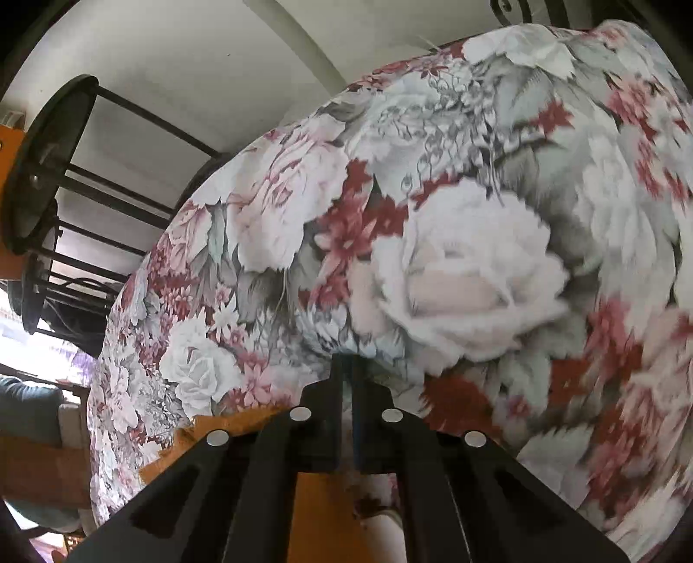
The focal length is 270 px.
Query: Give the 3D distance separating the spot at <289, 365> and the spot at <288, 111>. Answer in centimetres.
Result: 56.4
Query: distance from camera to the spot at <206, 283> (centimetres)?
Result: 16.7
Query: Need depth of the spot at <472, 453> from the camera. Answer in centimetres.
Result: 6.1
Query: For the spot at <288, 111> and the spot at <289, 365>, which is farther from the camera?
Result: spot at <288, 111>
Query: Estimate how far from the lens the spot at <231, 467> is. Answer in centimetres.
Result: 6.0
